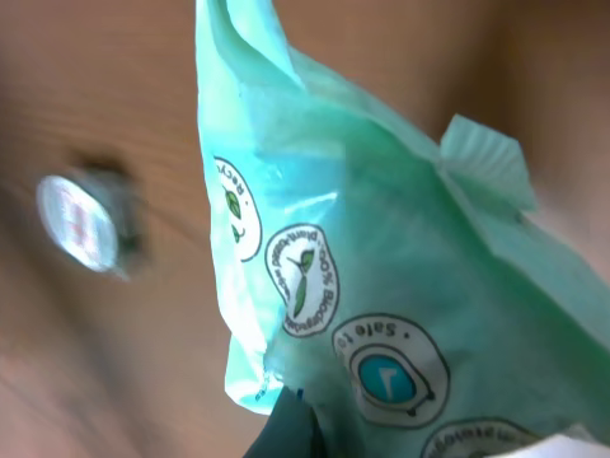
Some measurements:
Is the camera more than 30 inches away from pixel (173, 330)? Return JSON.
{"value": false}
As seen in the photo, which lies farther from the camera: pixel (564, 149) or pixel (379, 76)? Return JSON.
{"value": "pixel (379, 76)"}
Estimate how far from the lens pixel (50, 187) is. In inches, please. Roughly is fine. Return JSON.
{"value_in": 12}
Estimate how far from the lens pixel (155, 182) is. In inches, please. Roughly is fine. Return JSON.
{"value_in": 11}
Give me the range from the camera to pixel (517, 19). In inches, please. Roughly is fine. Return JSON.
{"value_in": 6}
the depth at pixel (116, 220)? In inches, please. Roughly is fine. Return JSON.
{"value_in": 11}
